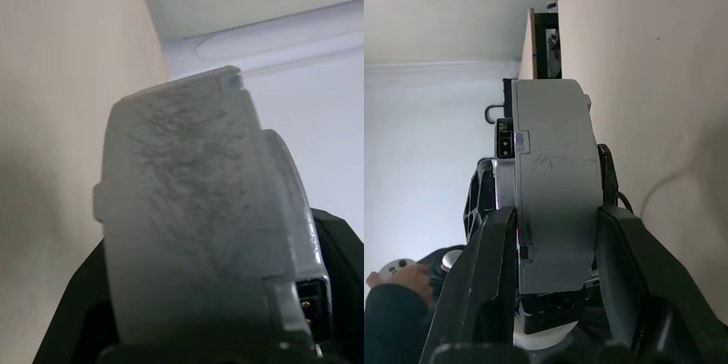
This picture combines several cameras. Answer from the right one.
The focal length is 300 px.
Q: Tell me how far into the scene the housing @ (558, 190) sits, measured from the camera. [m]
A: 0.092 m
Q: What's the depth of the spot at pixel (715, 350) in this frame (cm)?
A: 4.8 cm
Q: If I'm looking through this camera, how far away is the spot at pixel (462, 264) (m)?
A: 0.067 m
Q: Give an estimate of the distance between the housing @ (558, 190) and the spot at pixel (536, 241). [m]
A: 0.018 m
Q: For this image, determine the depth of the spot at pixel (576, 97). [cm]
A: 10.9 cm
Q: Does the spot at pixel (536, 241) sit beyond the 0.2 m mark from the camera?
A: No
